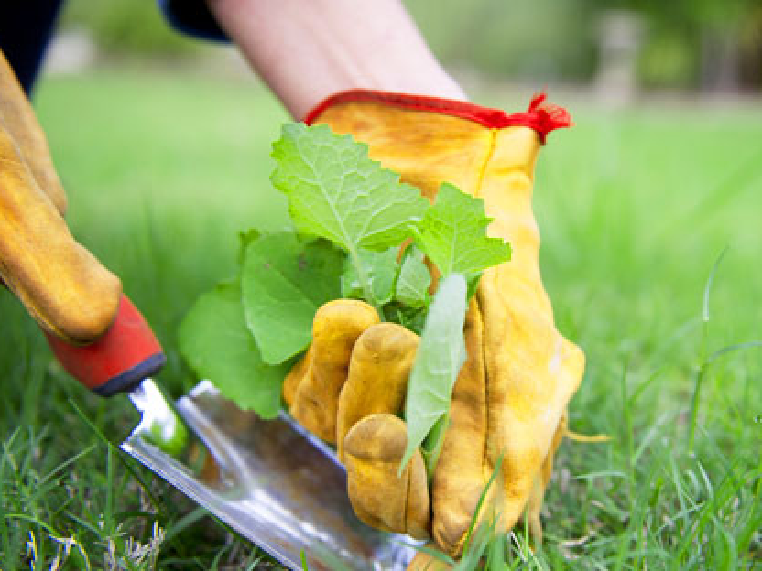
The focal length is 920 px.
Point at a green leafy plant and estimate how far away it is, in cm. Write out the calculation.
Location: (345, 264)
Edge pixels: (184, 348), (484, 216)
Span in the image = sqrt((484 - 184)^2 + (348 - 216)^2) = 328 px
True span: about 12.6 cm
Distance = focal length * true span / span in the image = 920 * 12.6 / 328 = 35.3 cm
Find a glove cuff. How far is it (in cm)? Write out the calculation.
Location: (458, 108)
Edge pixels: (317, 105), (570, 119)
Span in the image = sqrt((570 - 317)^2 + (119 - 105)^2) = 253 px
True span: about 10.2 cm
Distance = focal length * true span / span in the image = 920 * 10.2 / 253 = 37.1 cm
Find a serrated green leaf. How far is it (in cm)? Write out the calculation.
Location: (436, 365)
Edge pixels: (402, 469), (457, 275)
Span in the image = sqrt((457 - 402)^2 + (469 - 275)^2) = 202 px
True span: about 6.6 cm
Distance = focal length * true span / span in the image = 920 * 6.6 / 202 = 30.1 cm
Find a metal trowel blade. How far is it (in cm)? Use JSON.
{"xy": [275, 491], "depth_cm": 38.7}
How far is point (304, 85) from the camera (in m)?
0.409
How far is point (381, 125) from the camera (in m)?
0.385
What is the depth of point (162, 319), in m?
0.509
